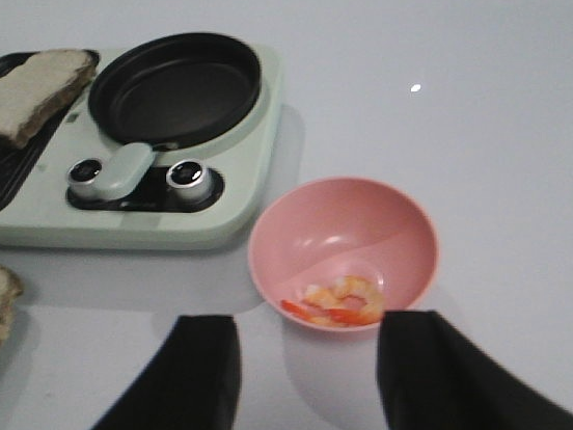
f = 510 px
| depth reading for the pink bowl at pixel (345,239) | 406 mm |
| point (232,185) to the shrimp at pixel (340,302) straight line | 126 mm |
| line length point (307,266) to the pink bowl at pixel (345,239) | 37 mm |
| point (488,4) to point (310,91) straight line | 260 mm |
